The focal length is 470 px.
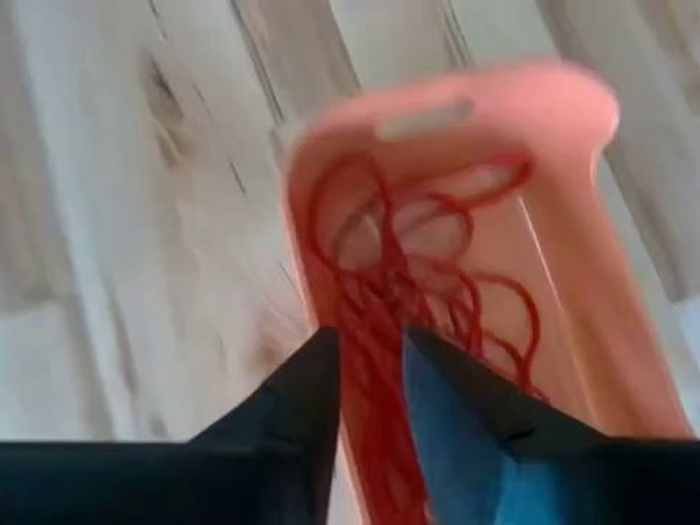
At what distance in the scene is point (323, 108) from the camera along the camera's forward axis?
198 mm

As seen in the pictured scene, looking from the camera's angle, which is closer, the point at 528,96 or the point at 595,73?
the point at 528,96

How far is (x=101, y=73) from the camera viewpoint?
0.20m

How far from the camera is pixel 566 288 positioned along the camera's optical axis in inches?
7.05

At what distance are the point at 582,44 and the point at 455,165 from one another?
0.09 meters

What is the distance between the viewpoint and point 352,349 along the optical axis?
0.570ft

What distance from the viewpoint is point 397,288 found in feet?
0.59

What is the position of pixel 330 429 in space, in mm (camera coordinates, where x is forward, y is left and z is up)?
(72, 3, -25)

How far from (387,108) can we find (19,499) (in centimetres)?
12.7

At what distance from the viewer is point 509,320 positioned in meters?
0.18

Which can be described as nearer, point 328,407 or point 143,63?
point 328,407

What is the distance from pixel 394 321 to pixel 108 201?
123 mm

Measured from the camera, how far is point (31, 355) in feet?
0.57

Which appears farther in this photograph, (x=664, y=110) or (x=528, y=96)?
(x=664, y=110)

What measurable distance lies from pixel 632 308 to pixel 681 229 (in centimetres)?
7.0

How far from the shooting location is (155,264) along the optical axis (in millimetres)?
183

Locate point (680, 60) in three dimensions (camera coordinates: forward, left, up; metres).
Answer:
(0.210, -0.144, 0.088)

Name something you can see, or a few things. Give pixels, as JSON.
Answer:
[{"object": "red rubber bands", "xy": [404, 312]}]
